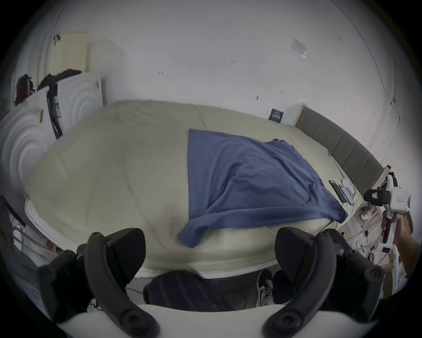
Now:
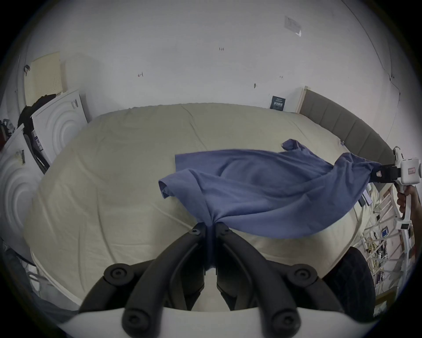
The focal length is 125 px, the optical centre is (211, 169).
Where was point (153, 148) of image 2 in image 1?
[172, 131]
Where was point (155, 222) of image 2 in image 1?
[174, 175]
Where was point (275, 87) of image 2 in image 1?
[275, 101]
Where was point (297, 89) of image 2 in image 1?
[295, 105]
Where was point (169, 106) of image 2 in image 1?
[181, 103]
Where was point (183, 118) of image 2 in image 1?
[195, 115]
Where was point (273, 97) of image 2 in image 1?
[273, 110]
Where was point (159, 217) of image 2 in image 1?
[177, 172]
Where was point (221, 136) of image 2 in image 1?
[225, 131]
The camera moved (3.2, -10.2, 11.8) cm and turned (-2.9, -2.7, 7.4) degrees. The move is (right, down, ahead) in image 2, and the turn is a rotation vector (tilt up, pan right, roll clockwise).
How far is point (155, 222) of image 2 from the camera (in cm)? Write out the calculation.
In image 1: (174, 175)
Lens distortion: too large to triangulate
Depth ≈ 23.5 cm
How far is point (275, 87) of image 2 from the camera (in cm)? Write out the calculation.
In image 1: (275, 101)
Lens distortion: too large to triangulate
Depth ≈ 94.0 cm
